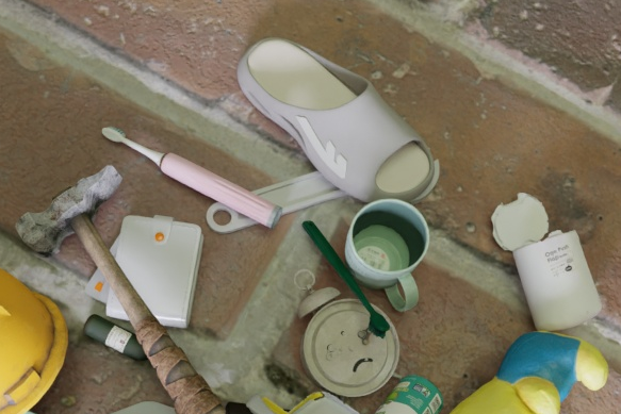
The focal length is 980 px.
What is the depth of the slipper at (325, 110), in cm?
108.6
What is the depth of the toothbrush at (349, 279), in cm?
104.4
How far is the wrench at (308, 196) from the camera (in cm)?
111.0
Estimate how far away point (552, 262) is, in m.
1.053
